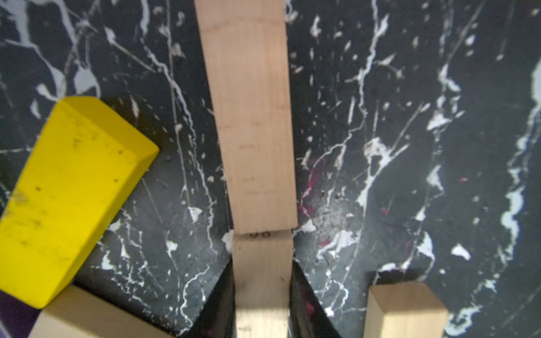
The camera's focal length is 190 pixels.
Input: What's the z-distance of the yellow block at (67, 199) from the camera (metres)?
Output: Approximately 0.07 metres.
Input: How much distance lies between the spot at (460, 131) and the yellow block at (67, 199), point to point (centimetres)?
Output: Somewhere around 15 centimetres.
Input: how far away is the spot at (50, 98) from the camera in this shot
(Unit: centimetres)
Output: It's 7 centimetres away.
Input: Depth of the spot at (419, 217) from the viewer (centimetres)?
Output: About 9 centimetres.
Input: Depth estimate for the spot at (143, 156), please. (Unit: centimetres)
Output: 7 centimetres.
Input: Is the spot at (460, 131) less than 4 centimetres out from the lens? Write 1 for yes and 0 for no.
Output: 0
